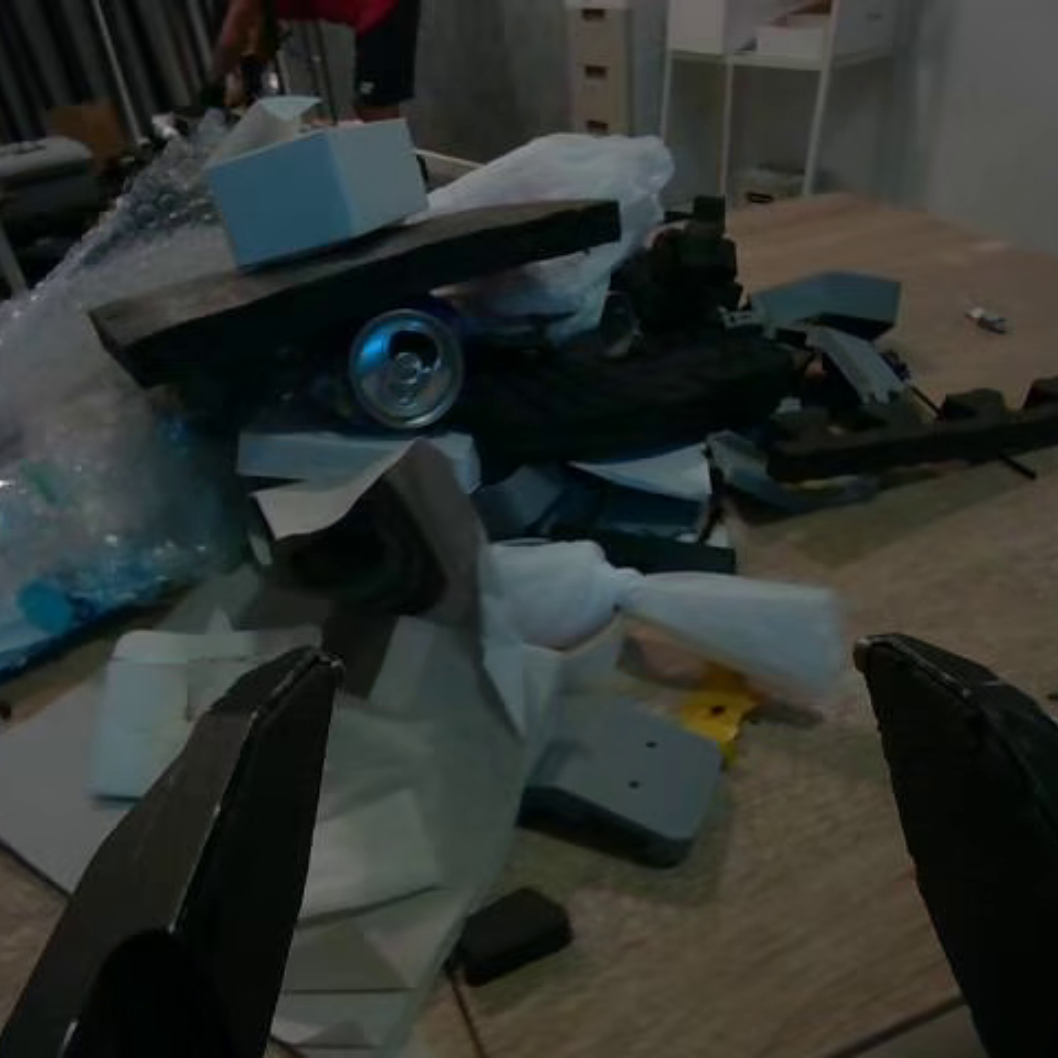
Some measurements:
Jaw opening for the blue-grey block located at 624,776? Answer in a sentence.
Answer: The physical width of the blue-grey block located at 624,776 comes out to 5.5 centimetres.
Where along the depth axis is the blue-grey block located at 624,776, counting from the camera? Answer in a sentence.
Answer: The range from the camera to the blue-grey block located at 624,776 is 30.2 centimetres.
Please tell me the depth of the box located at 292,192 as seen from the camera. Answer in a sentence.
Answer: The photo places the box located at 292,192 at a depth of 42.1 centimetres.
